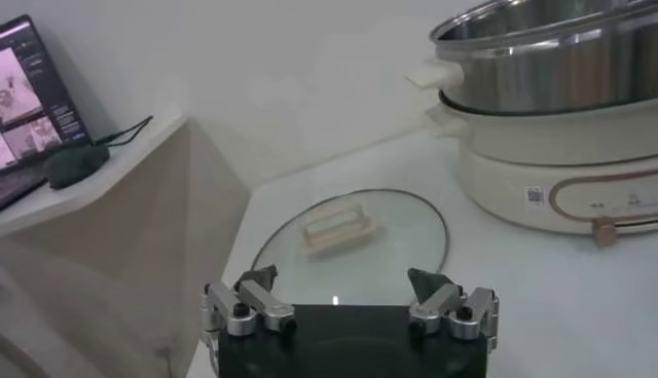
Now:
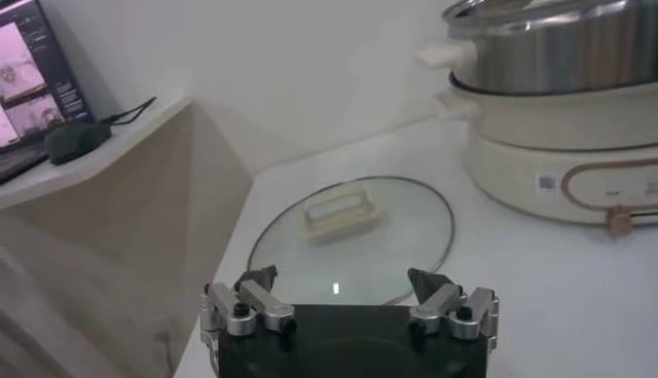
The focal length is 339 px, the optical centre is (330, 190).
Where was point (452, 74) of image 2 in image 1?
[442, 92]
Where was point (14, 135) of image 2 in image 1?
[12, 157]
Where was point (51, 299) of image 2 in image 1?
[50, 318]
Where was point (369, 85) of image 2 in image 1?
[362, 99]
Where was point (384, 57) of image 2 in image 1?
[375, 71]
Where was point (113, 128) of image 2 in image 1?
[111, 150]
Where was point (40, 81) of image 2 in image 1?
[37, 104]
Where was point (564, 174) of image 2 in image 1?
[552, 187]
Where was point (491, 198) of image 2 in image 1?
[484, 210]
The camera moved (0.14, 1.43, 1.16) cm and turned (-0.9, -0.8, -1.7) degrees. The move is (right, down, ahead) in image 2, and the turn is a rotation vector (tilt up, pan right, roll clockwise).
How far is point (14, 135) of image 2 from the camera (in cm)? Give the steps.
In image 1: (12, 157)
Lens distortion: small
With the camera's turn undone = (12, 157) rotated by (0.9, 0.8, 1.7) degrees = (21, 143)
Shift in y = 143 - 135 = 8 px, too small to triangulate
Estimated depth ≈ 66.3 cm
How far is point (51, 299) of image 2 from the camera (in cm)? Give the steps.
In image 1: (50, 318)
Lens distortion: small
With the camera's turn undone = (50, 318) rotated by (0.9, 0.8, 1.7) degrees = (56, 302)
Shift in x = 56 - 51 = 5 px, too small to triangulate
Estimated depth ≈ 96.4 cm
